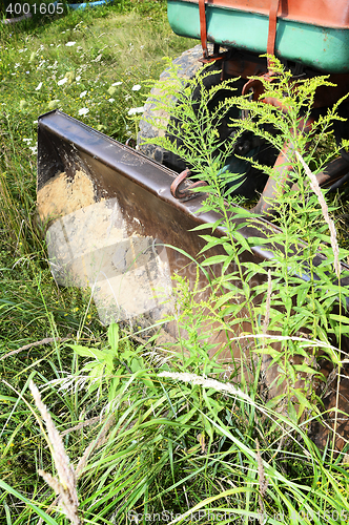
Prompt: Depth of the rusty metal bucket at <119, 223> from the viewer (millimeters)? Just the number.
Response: 2033

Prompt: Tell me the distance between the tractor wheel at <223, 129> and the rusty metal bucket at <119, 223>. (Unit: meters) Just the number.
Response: 0.650

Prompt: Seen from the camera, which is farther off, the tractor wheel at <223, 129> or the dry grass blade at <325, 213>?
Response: tractor wheel

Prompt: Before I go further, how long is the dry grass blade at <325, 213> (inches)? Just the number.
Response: 10.0

